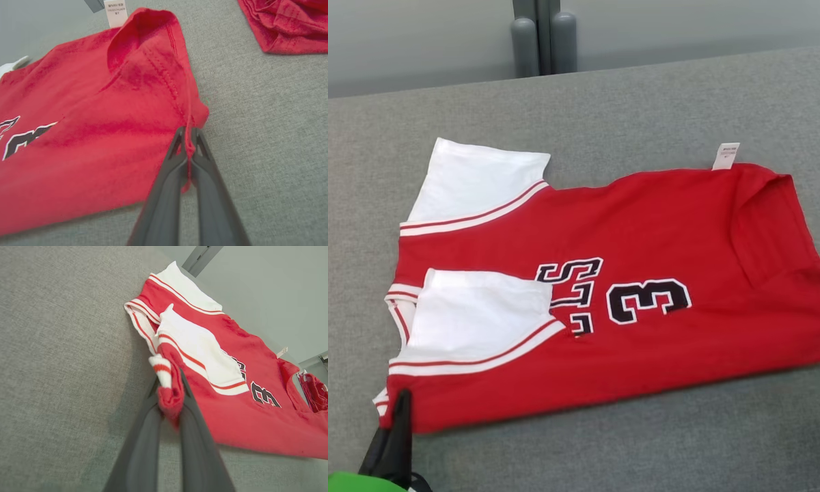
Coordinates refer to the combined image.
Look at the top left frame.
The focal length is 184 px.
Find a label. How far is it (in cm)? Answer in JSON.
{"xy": [115, 11], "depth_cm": 22.0}
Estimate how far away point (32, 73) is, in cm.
24.4
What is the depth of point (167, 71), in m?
0.129
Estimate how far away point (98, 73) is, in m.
0.216
